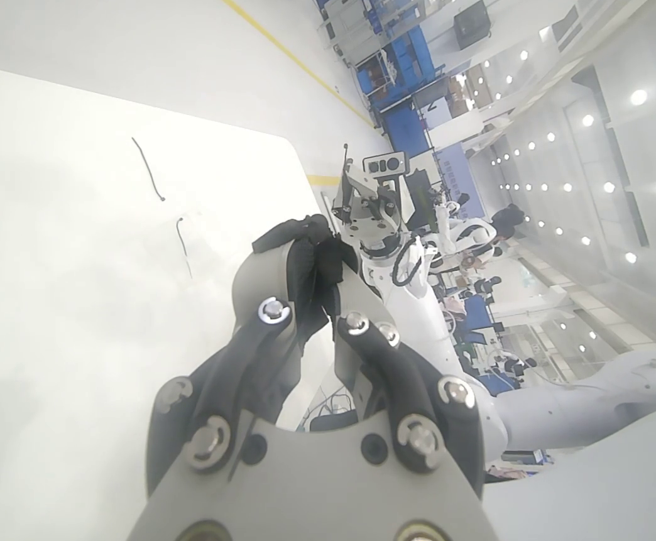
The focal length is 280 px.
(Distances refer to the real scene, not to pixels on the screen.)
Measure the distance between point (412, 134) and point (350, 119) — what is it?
161.2cm

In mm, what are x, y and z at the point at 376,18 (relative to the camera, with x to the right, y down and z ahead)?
(774, -4040, 4176)

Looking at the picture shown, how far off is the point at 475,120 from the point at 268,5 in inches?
178.84

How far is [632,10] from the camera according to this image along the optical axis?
3.659 m

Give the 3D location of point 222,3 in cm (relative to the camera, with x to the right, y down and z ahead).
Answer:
(-81.3, -206.5, 197.7)

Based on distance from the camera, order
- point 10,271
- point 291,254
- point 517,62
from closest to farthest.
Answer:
1. point 291,254
2. point 10,271
3. point 517,62

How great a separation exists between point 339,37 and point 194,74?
404.9cm

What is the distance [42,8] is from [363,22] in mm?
4781

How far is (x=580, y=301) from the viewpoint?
551.2 centimetres

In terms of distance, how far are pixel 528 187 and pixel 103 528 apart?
25.434 feet

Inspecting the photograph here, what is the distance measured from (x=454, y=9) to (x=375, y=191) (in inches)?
232.43

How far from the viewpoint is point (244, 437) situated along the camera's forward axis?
0.065 metres

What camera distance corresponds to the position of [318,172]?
2673 mm

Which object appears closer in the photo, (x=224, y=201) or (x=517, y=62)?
(x=224, y=201)

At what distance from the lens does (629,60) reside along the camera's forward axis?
3922 millimetres

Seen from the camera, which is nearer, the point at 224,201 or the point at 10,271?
the point at 10,271

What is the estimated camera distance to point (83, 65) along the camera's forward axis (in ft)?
3.279

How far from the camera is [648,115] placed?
398.6cm

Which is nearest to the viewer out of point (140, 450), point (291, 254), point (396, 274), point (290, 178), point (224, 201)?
point (291, 254)

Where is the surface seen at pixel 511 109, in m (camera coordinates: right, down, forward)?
(3.697, -3.283, 5.506)

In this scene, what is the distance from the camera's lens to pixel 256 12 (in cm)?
240.2

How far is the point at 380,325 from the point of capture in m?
0.095

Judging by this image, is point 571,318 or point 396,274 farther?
point 571,318
